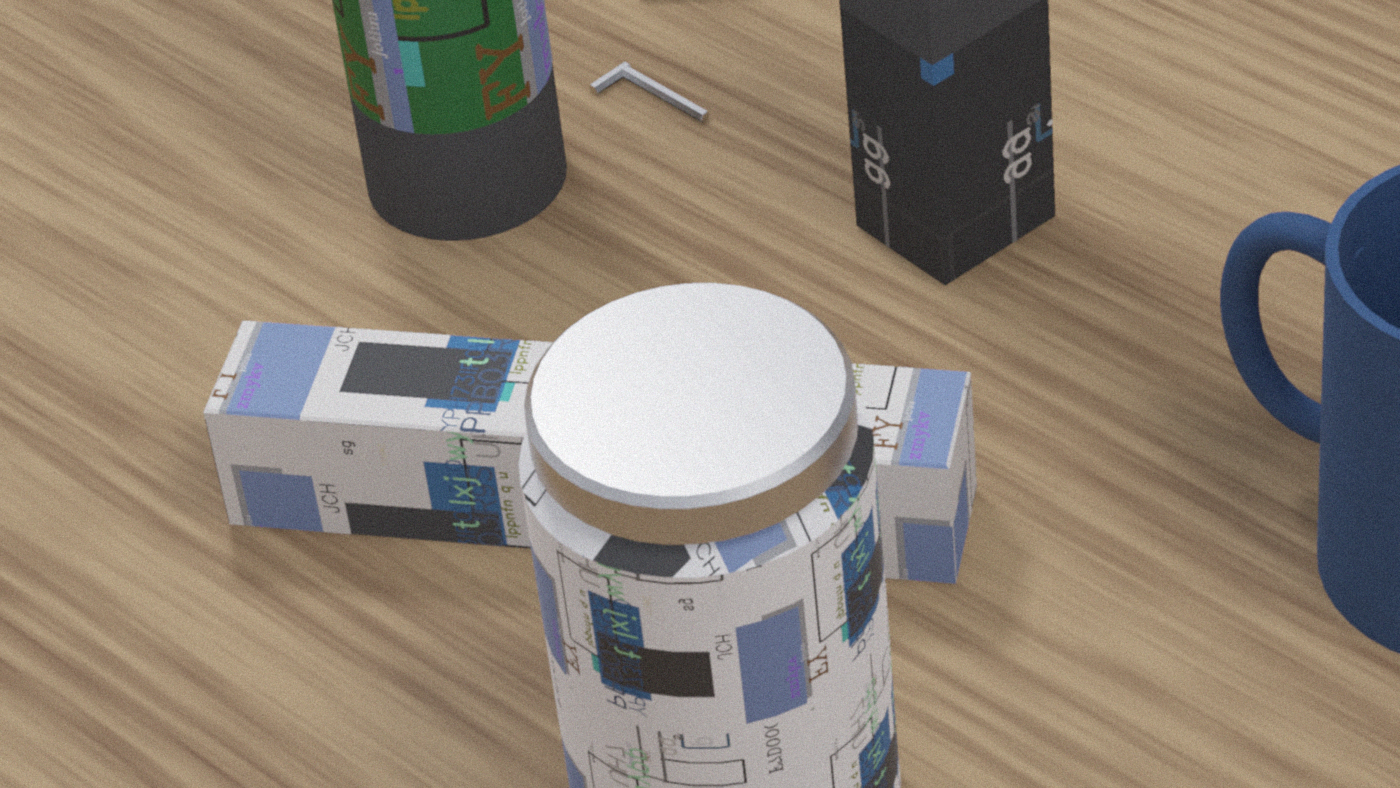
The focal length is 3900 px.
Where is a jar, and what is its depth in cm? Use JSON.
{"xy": [709, 547], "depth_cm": 85.7}
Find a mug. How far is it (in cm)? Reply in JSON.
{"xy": [1348, 388], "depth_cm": 94.7}
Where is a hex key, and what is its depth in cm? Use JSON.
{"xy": [649, 87], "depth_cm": 118.3}
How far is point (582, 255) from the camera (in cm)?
113.1
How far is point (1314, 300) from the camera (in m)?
1.089
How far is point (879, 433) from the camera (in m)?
1.001
